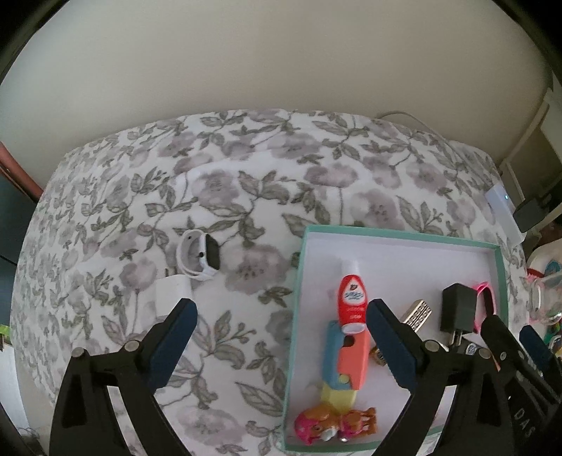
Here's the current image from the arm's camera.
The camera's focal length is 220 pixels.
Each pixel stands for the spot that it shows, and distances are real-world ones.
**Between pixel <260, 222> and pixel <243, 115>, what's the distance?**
That's roughly 23 cm.

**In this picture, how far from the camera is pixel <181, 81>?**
32 cm.

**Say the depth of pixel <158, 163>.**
Close to 32 cm.

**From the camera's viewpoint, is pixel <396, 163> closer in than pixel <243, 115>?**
yes

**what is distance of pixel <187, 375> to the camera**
19 cm, roughly.

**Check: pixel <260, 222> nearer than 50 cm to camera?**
yes

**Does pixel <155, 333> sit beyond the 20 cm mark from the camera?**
no

